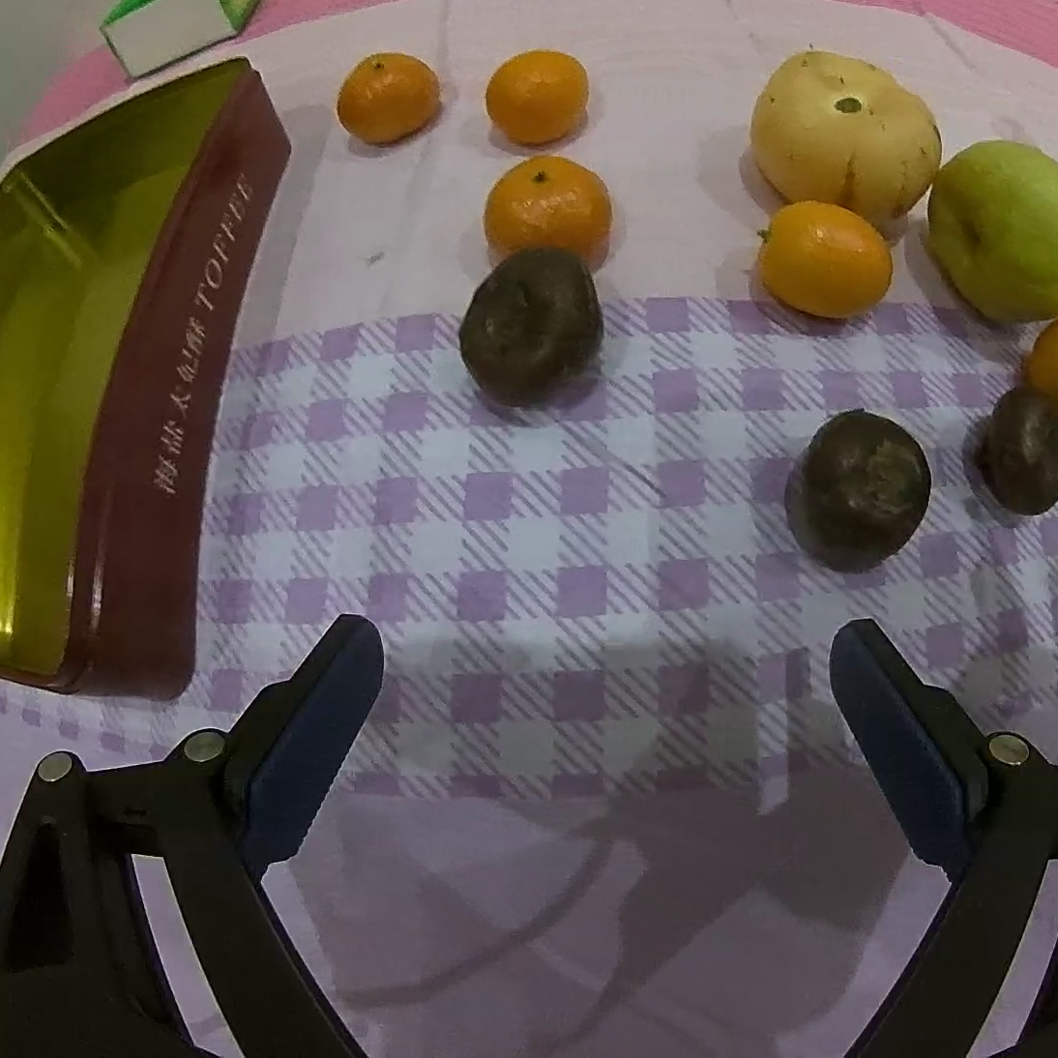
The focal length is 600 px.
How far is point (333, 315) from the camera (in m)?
0.175
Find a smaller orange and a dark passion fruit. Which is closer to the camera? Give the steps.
Smaller orange: at (388, 95), depth ≈ 18.4 cm
Dark passion fruit: at (533, 326), depth ≈ 14.2 cm
Comparison: 14.2 < 18.4
Closer to the camera: dark passion fruit
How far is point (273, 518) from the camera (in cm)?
15.2
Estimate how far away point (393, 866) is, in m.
0.120
